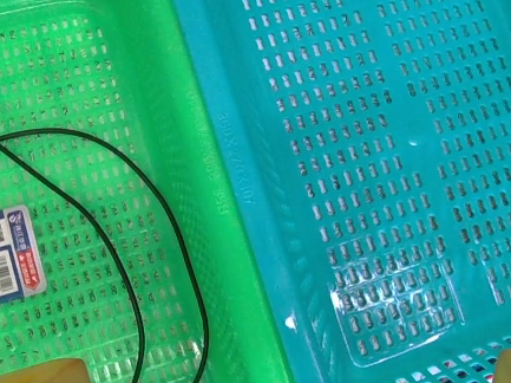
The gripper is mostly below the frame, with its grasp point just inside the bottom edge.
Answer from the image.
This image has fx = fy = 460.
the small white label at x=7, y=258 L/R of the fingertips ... Left.
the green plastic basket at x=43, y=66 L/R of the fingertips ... Left.
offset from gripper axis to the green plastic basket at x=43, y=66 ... Left by 0.156 m / up by 0.026 m.
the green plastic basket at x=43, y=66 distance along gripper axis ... 0.233 m.
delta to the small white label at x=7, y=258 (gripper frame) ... Left by 0.168 m / down by 0.075 m / forward by 0.164 m.
